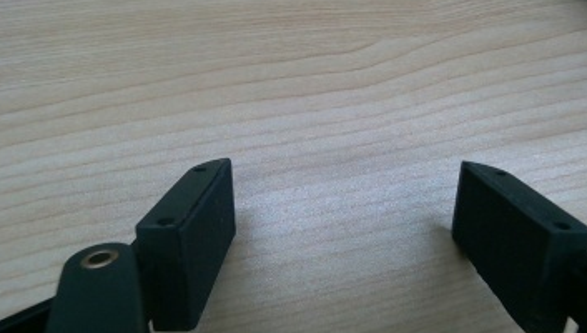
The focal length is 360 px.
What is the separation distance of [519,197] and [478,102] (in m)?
0.07

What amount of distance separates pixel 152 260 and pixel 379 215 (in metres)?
0.07

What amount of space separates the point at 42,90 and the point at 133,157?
0.05 m

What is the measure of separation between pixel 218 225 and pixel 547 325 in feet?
0.23

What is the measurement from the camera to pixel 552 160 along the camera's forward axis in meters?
0.12

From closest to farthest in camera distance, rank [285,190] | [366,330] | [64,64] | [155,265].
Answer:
[155,265]
[366,330]
[285,190]
[64,64]

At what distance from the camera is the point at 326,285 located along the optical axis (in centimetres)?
10.3

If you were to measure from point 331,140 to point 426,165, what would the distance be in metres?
0.03

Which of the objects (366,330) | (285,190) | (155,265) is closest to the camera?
(155,265)

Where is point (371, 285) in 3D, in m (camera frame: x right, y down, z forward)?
(0.022, 0.034, 0.102)

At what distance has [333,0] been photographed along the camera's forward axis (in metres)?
0.16

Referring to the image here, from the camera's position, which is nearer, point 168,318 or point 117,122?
point 168,318

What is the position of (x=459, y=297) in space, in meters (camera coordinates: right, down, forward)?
(0.047, 0.037, 0.100)

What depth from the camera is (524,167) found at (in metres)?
0.12

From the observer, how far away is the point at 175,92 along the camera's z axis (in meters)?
0.14

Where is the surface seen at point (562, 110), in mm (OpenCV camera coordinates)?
(100, -21, 128)

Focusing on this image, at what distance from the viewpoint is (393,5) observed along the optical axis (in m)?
0.16

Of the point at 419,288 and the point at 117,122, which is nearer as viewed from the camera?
the point at 419,288

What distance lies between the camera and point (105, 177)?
0.400 ft

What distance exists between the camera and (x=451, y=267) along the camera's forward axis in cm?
10.4

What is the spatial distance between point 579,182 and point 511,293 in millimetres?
69

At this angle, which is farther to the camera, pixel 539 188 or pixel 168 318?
pixel 539 188

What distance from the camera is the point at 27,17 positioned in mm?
160
